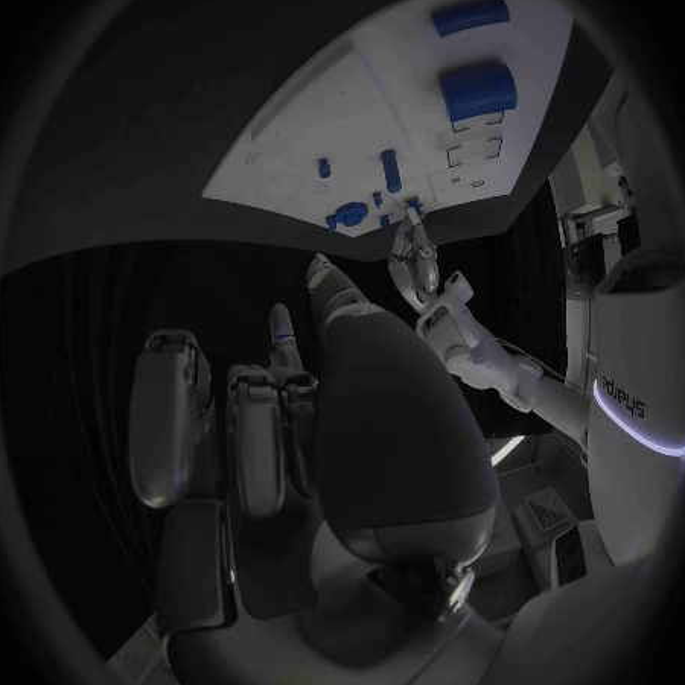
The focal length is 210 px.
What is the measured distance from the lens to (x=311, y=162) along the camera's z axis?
0.187 metres

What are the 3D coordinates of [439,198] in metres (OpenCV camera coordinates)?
(0.186, -0.218, 0.331)

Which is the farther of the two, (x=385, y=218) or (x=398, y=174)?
(x=385, y=218)

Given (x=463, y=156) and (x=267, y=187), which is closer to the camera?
(x=463, y=156)

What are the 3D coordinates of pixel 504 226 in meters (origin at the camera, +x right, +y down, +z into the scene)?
(0.524, -0.299, 0.502)

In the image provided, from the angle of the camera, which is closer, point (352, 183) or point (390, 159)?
point (390, 159)

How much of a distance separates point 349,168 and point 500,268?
4.401 ft

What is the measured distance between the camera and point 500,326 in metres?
1.118

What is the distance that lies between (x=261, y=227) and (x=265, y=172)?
0.517 ft

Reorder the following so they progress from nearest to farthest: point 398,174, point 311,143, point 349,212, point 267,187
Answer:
point 311,143 < point 398,174 < point 267,187 < point 349,212

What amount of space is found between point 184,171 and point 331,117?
164 mm

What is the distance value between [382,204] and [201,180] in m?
0.302

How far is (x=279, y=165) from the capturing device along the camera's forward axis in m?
0.196

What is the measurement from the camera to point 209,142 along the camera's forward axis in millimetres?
136

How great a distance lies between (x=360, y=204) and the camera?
0.331 metres

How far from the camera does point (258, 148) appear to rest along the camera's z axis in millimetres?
161

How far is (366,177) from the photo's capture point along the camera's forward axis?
0.763ft

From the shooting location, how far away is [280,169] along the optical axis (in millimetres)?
204

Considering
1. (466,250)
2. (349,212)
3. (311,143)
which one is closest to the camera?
(311,143)

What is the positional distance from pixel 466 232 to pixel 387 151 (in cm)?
53.7

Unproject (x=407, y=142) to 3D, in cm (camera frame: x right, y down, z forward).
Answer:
(7.2, -17.4, 17.7)

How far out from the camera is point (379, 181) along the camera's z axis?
0.902 feet

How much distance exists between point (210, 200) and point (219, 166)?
0.072m
